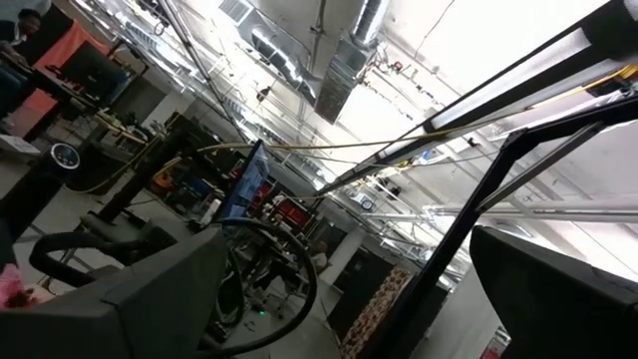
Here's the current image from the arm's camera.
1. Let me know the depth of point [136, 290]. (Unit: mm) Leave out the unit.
63
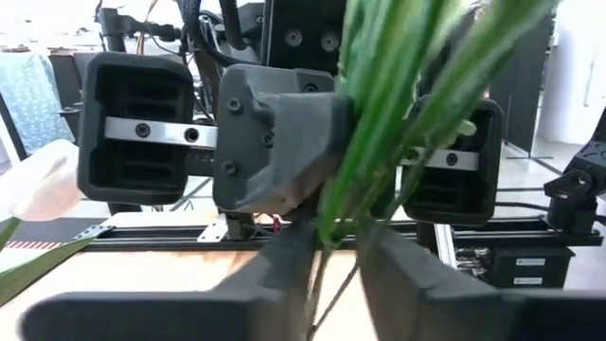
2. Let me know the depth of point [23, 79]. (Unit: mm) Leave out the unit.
4128
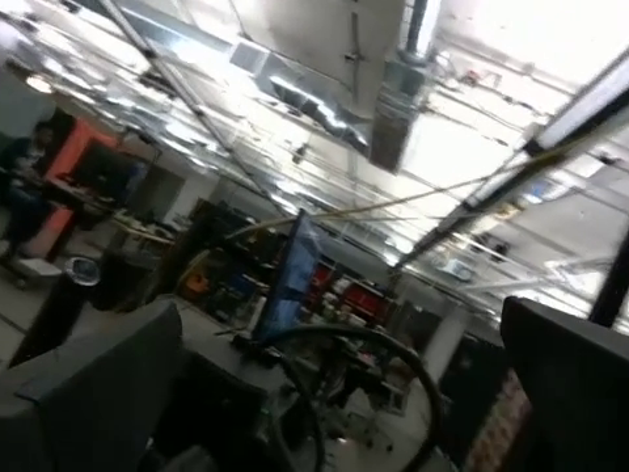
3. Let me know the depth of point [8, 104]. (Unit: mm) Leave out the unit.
4509
